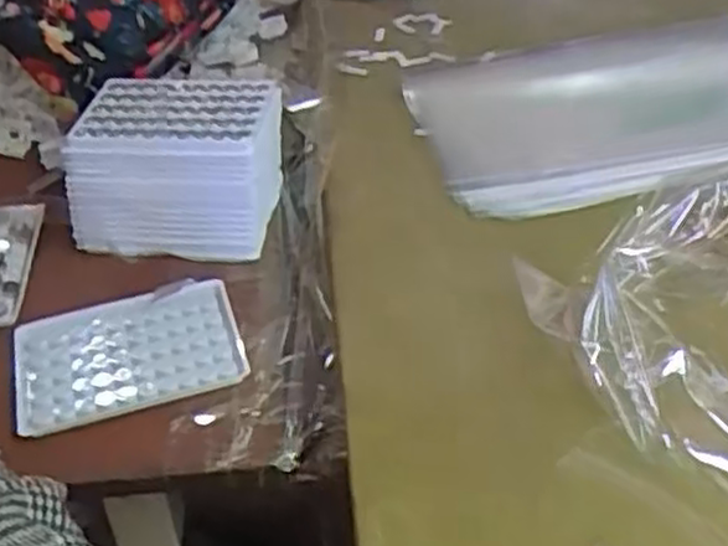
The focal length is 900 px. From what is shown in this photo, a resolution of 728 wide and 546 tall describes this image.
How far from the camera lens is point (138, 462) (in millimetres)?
488

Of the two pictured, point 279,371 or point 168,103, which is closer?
point 279,371

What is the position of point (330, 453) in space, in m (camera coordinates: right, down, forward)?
(-0.018, 0.098, 0.489)

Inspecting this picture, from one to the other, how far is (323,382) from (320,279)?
76 mm

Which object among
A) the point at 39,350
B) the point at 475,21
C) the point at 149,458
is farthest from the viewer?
the point at 475,21

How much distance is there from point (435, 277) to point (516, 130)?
17.0 centimetres

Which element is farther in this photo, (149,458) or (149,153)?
(149,153)

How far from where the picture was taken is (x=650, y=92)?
628 mm

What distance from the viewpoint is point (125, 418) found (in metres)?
0.507

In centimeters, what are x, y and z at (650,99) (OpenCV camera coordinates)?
(20.1, -12.1, 62.3)

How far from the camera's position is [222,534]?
1088 millimetres

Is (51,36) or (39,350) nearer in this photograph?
(39,350)

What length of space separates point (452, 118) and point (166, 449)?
1.060 feet

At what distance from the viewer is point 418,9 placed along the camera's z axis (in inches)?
31.03

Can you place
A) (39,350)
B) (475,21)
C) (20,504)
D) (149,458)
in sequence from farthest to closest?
(475,21) → (39,350) → (149,458) → (20,504)

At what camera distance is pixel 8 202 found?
0.661 meters

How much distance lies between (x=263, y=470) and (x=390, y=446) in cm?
8.6

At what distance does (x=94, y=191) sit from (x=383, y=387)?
25.9 cm

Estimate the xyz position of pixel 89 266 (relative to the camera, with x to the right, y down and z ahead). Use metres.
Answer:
(-0.192, -0.005, 0.637)

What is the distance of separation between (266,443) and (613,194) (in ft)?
0.888

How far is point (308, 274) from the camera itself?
57.5cm

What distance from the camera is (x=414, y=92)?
0.678 m

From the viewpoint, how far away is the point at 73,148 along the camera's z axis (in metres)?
0.594
